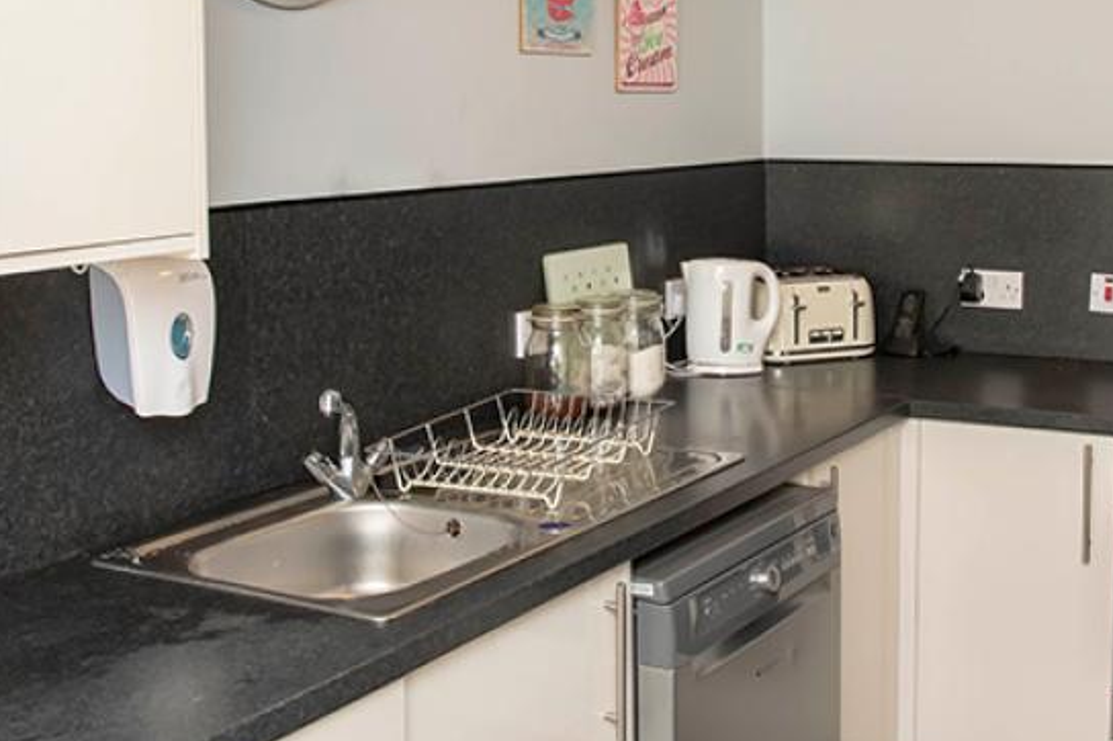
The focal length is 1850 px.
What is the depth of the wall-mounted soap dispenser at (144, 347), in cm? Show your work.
Edge pixels: (151, 257), (151, 418)
Actual span ≈ 19.8 cm
Span in pixels = 418 − 257 = 161 px
Distance = focal length × actual span / span in pixels = 1850 × 19.8 / 161 = 227.5 cm
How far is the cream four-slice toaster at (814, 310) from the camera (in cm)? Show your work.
Edge pixels: (767, 345), (876, 345)
Actual span ≈ 22.5 cm
Span in pixels = 876 − 767 = 109 px
Distance = focal length × actual span / span in pixels = 1850 × 22.5 / 109 = 381.9 cm
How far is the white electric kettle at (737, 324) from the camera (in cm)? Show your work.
Edge pixels: (731, 258), (731, 376)
Actual span ≈ 23.0 cm
Span in pixels = 376 − 258 = 118 px
Distance = focal length × actual span / span in pixels = 1850 × 23.0 / 118 = 360.6 cm
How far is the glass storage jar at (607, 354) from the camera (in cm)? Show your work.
Edge pixels: (606, 294), (610, 401)
Actual span ≈ 18.4 cm
Span in pixels = √((610 − 606)² + (401 − 294)²) = 107 px
Distance = focal length × actual span / span in pixels = 1850 × 18.4 / 107 = 318.1 cm
